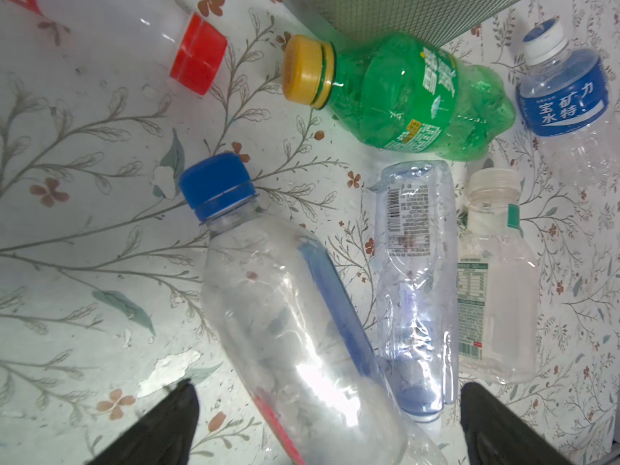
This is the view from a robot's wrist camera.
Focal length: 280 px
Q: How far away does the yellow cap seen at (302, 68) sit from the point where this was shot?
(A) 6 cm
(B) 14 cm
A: B
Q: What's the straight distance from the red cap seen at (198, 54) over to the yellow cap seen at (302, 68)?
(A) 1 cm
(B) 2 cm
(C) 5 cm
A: C
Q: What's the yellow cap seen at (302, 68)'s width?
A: 3 cm
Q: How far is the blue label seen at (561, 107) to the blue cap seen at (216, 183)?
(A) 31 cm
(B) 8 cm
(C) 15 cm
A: A
